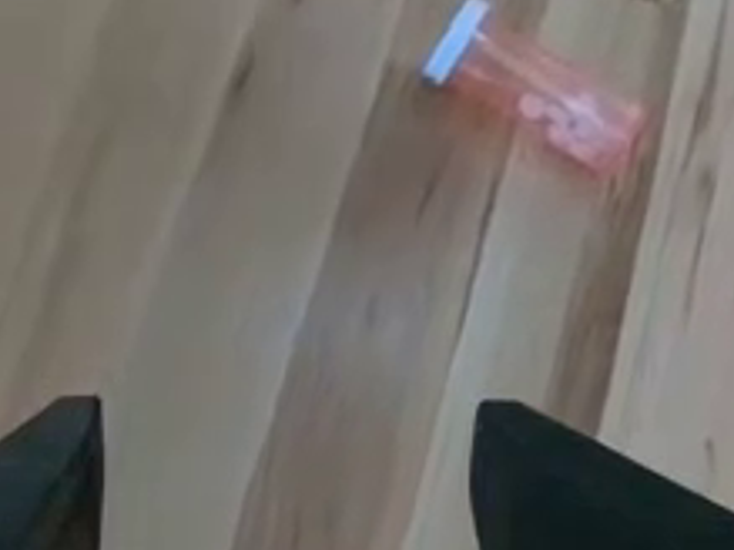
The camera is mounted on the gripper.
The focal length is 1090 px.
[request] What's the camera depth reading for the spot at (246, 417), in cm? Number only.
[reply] 29.4
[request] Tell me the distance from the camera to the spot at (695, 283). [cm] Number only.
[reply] 33.1
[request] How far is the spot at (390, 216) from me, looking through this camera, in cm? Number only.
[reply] 32.2
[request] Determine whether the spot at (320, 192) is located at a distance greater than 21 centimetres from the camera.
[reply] yes
